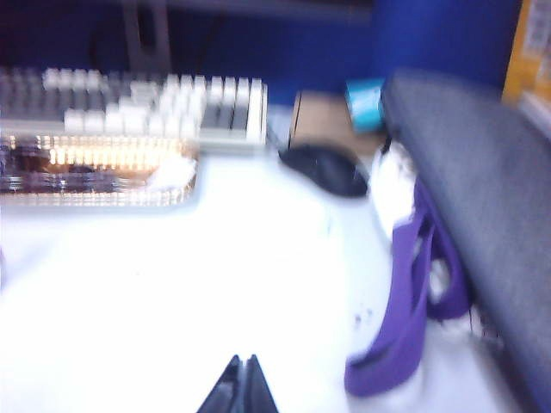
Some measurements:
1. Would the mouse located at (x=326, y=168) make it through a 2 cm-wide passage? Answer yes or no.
No.
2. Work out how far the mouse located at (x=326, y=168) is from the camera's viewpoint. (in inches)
17.3
